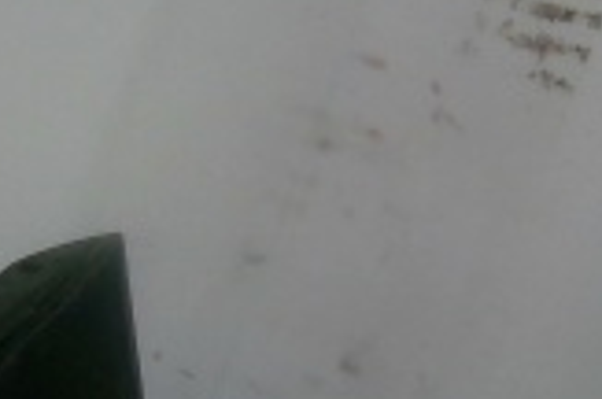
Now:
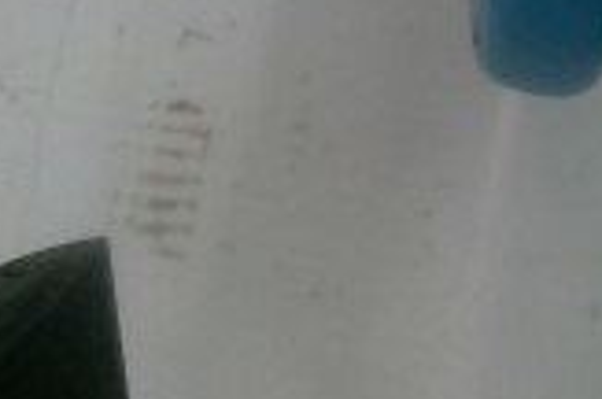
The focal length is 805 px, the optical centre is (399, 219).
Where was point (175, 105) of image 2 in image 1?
out of view
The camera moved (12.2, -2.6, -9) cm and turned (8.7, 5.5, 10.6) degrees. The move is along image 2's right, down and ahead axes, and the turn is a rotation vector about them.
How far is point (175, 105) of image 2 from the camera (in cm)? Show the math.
Same point in image 1: out of view, so can't triangulate
Depth by eye: about 36.5 cm
